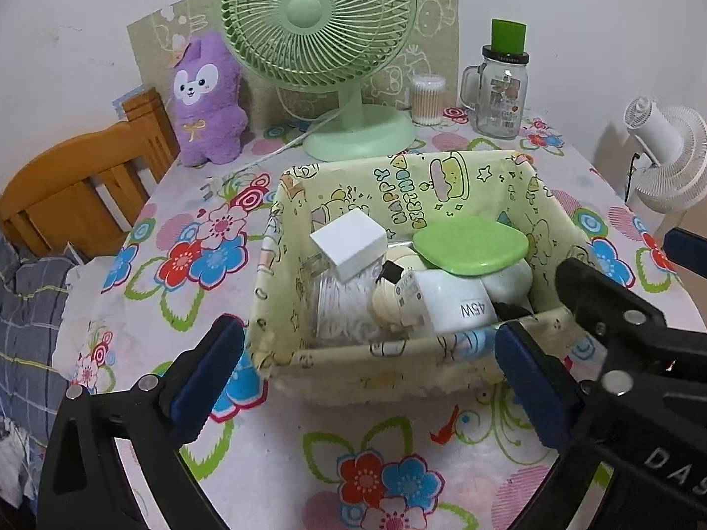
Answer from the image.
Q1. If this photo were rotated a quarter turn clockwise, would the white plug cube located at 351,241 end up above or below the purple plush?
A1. below

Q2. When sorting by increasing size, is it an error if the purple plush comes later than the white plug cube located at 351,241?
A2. no

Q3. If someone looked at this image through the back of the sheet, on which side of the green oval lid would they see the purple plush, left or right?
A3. right

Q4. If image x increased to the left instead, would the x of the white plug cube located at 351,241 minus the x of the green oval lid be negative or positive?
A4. positive

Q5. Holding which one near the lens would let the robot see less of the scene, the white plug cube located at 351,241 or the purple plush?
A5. the purple plush

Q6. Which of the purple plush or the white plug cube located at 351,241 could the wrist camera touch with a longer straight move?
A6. the purple plush

